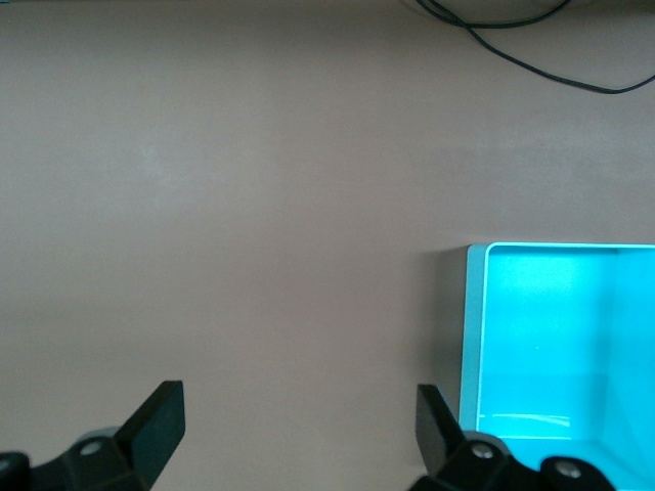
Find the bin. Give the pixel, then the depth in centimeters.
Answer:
(476, 339), 51.9 centimeters

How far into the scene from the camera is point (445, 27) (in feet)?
1.832

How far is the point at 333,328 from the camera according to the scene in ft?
1.972

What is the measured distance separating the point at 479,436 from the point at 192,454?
2.031ft

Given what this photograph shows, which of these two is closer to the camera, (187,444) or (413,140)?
(413,140)

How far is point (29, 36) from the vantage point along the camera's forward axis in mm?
575

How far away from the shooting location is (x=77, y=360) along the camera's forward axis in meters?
0.616

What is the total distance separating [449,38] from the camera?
560 mm

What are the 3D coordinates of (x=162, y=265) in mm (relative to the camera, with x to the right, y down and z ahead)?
(-255, 28, 599)

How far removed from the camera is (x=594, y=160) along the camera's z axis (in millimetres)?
569

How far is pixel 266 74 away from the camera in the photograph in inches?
22.47

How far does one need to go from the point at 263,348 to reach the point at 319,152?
1.006 feet

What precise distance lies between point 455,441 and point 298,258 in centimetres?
48.9

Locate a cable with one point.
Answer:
(524, 64)

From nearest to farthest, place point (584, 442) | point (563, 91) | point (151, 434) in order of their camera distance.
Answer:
point (151, 434)
point (563, 91)
point (584, 442)

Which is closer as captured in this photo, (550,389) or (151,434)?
(151,434)

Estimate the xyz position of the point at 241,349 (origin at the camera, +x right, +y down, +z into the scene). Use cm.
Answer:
(-13.7, 15.7, 60.8)

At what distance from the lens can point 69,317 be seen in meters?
0.610

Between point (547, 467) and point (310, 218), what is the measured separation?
0.506 m
